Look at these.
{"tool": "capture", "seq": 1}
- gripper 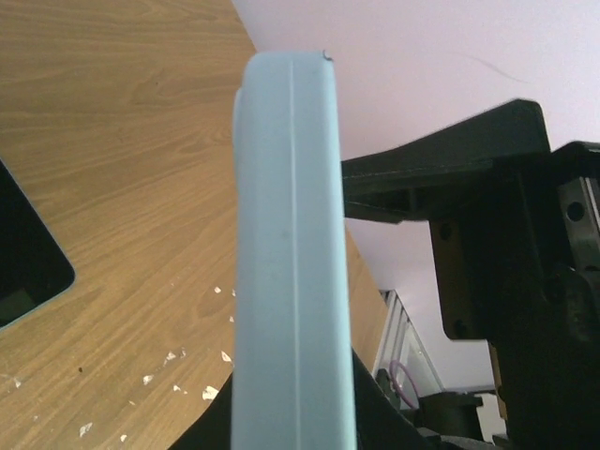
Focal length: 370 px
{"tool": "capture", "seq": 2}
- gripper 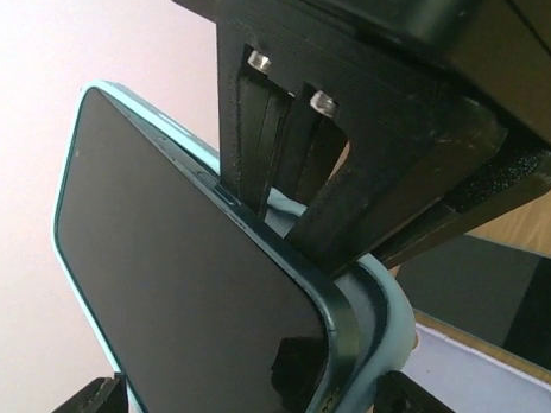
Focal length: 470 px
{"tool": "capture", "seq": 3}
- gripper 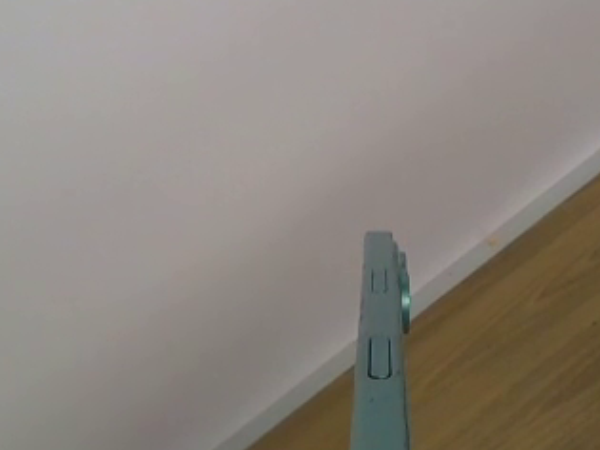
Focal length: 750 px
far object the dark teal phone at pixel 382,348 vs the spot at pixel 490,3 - The spot at pixel 490,3
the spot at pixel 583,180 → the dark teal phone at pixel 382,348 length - 49.5 cm
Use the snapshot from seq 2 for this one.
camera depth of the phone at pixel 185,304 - 11.8 cm
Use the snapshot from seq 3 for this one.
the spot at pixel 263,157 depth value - 48.9 cm
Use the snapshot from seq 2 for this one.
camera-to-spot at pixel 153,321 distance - 12.9 cm
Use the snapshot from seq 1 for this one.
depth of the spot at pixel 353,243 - 66.2 cm
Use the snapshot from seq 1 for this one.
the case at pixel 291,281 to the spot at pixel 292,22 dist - 66.0 cm
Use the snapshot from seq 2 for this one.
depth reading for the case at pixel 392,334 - 8.9 cm
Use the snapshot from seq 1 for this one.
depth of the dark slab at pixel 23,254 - 21.8 cm
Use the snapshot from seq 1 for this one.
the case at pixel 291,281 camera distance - 5.4 cm
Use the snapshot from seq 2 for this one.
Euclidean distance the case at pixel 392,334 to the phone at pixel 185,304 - 5.4 cm
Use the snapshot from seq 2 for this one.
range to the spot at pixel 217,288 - 10.9 cm
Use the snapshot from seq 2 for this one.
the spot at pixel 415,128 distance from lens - 6.8 cm
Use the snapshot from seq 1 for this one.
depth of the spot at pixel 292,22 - 61.1 cm
